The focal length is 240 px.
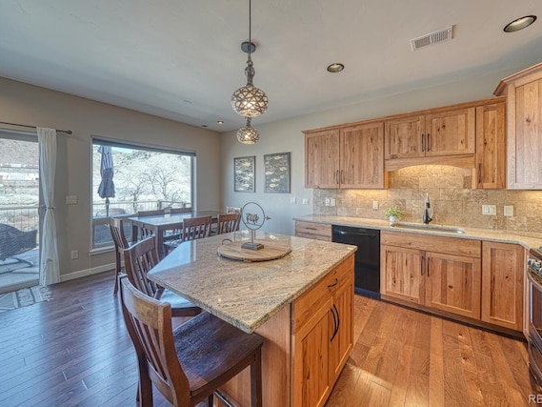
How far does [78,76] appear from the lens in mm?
3052

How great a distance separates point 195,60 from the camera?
2.55 m

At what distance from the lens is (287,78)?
9.46ft

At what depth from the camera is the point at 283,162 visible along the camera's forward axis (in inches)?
178

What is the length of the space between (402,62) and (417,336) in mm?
2778

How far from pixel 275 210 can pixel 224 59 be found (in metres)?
2.85

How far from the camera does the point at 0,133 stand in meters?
3.27

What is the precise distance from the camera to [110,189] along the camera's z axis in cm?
425

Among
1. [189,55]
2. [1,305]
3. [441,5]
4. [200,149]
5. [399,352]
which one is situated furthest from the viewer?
[200,149]

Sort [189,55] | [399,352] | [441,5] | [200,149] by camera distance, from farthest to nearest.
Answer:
[200,149] > [189,55] > [399,352] > [441,5]

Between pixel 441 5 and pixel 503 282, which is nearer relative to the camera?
pixel 441 5

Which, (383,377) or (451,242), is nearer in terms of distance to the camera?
(383,377)

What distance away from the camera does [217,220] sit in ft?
12.1

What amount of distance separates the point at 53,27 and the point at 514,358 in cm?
475

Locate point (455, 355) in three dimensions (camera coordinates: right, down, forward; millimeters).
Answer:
(1575, 1284, 1914)

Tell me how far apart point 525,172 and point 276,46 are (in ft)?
8.54

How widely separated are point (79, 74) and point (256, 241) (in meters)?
3.02

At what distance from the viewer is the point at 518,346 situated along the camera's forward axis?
197 cm

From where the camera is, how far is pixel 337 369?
162 cm

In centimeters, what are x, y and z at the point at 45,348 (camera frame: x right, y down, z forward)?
(-194, 125, 218)

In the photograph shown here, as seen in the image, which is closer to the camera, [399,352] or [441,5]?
[441,5]

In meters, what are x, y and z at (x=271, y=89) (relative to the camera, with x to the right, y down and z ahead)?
(0.03, -1.54, 3.19)

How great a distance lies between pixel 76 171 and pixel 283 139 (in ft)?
11.0
